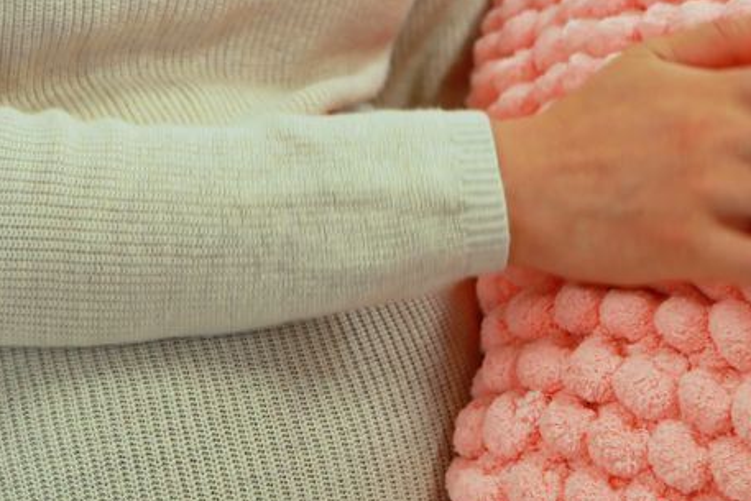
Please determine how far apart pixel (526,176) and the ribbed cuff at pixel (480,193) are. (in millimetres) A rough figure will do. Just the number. 20
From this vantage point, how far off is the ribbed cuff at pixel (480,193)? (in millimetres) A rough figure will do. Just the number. 870
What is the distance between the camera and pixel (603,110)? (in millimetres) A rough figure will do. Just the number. 881
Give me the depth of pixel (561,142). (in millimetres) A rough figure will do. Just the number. 882
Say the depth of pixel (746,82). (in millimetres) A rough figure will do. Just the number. 859
